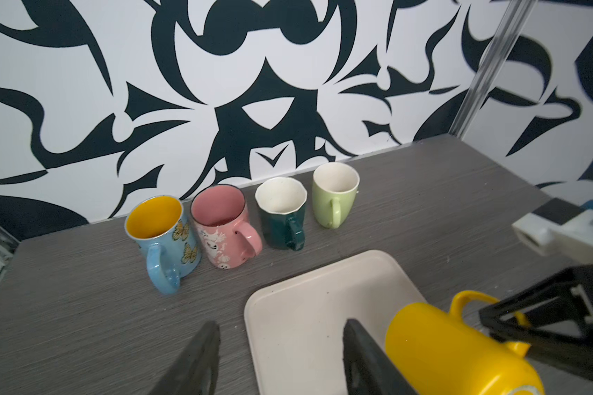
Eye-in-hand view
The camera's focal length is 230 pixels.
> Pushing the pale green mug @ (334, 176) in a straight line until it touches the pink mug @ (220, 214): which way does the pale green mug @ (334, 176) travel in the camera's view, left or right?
left
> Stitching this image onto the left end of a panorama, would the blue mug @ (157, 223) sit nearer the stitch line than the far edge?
no
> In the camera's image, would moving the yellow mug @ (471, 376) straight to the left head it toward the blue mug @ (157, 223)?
yes
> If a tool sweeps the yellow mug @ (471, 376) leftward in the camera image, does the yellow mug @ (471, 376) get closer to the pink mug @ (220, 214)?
yes
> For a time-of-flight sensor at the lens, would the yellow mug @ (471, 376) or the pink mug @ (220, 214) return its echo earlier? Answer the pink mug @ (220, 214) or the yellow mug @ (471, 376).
the yellow mug
